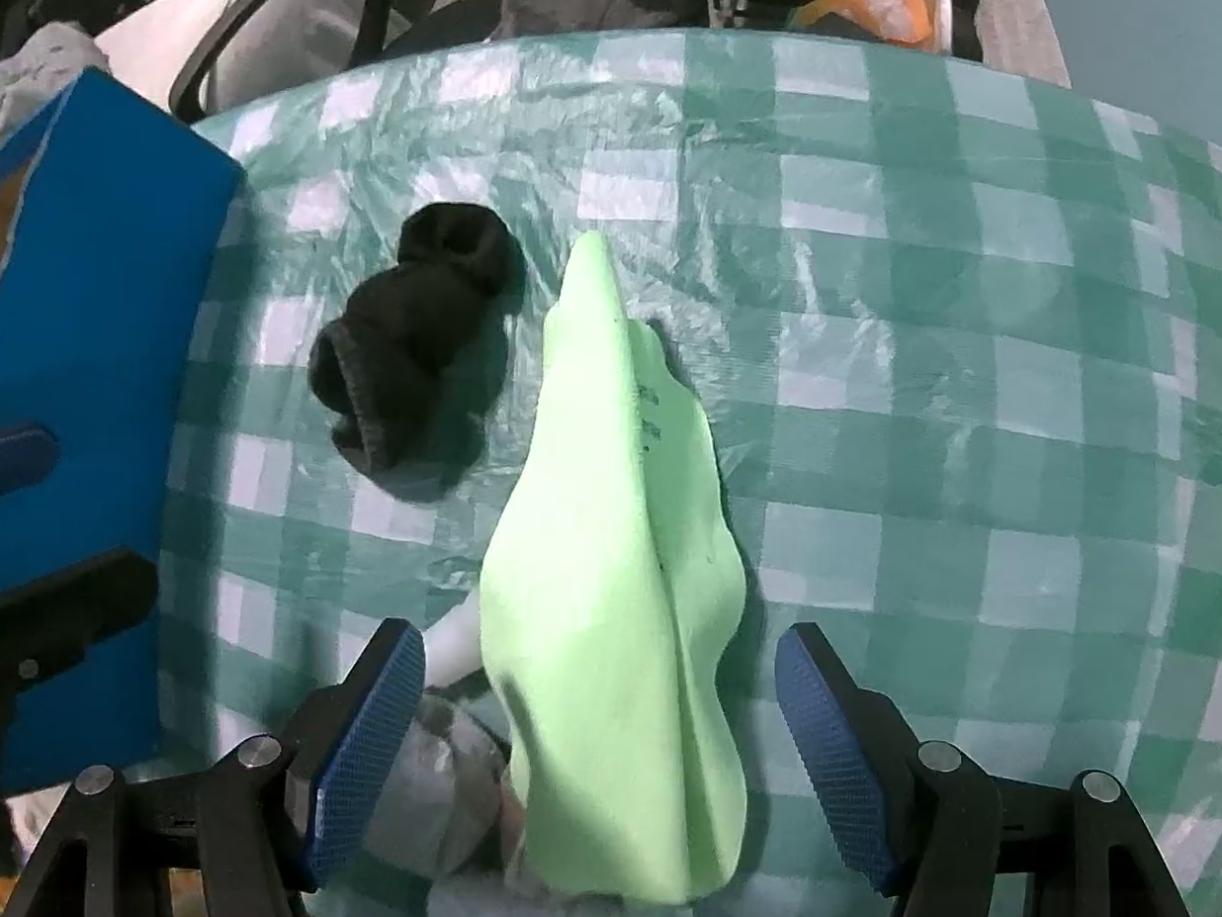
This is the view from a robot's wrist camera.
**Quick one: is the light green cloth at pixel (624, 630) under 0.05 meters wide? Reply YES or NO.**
NO

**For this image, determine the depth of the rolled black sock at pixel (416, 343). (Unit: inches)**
7.0 inches

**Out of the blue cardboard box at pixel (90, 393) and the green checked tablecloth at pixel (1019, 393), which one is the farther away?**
the blue cardboard box

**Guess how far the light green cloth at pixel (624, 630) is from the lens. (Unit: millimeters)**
128 millimeters

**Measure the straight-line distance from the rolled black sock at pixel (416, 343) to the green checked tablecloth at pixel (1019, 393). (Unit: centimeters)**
18.9 centimeters

